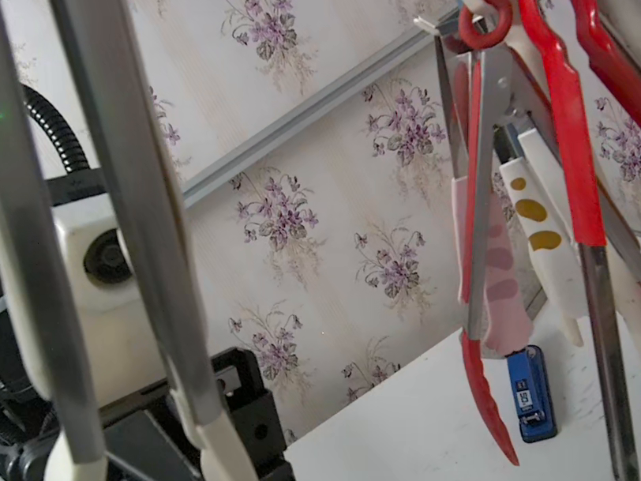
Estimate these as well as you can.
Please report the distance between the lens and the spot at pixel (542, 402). I'd say 0.581 m.
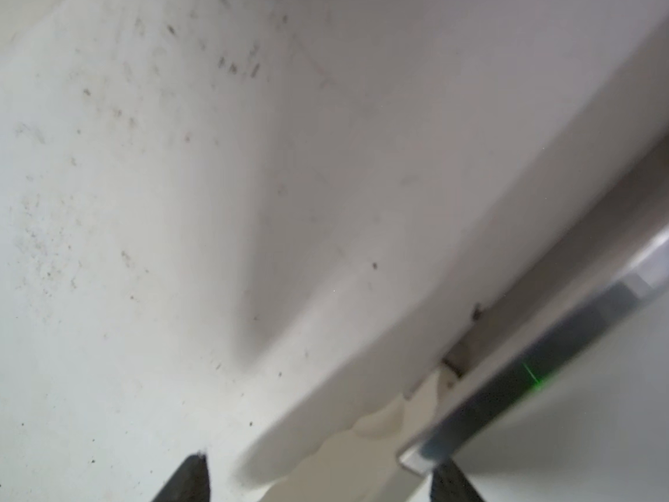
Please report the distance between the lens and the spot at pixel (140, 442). I'd say 0.154 m.
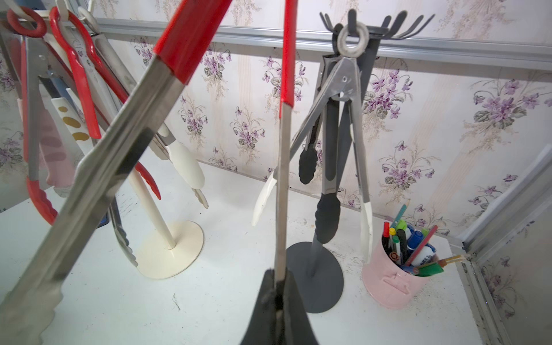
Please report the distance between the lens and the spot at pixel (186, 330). I'd say 0.334 m.
